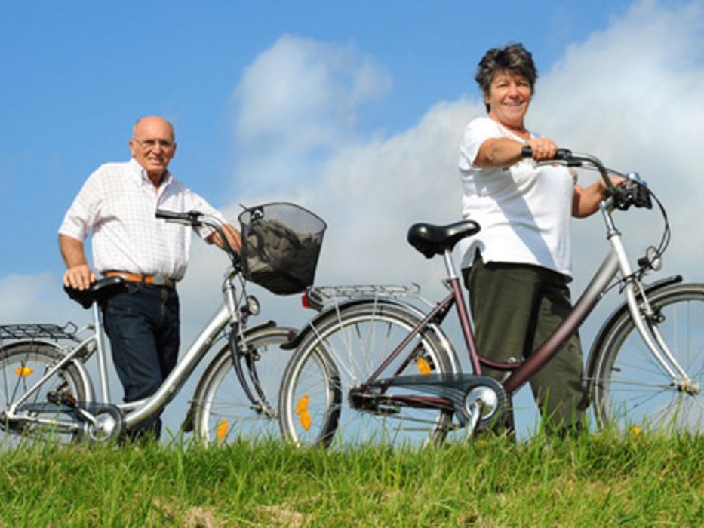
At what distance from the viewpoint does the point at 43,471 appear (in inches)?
222

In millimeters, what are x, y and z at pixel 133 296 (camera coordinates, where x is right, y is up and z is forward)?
(-1318, -198, 7159)

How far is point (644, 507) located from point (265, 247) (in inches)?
101

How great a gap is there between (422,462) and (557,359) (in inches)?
49.0

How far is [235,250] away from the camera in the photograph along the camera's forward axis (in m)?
6.78

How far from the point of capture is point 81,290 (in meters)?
7.24

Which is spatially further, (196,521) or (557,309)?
(557,309)

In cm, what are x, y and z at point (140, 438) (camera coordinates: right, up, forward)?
(-124, -102, 694)

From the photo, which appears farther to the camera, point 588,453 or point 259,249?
point 259,249

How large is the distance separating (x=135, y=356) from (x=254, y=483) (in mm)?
2108

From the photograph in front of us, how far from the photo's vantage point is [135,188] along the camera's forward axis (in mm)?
7436

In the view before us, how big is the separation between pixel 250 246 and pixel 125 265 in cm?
111

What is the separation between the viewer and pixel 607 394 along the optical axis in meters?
6.28

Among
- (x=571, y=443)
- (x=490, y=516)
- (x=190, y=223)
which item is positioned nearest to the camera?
(x=490, y=516)

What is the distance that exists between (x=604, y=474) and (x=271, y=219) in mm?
2277

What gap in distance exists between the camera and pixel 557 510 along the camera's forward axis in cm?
474

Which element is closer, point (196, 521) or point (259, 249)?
point (196, 521)

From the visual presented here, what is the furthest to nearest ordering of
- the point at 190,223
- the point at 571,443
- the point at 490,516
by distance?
the point at 190,223 → the point at 571,443 → the point at 490,516

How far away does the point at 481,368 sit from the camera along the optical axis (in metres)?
6.20

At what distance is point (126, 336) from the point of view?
23.4 ft

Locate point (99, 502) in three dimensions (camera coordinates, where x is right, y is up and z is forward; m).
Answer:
(-1.07, -1.01, 5.02)

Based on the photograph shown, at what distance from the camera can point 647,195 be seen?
20.1 feet

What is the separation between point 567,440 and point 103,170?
349cm
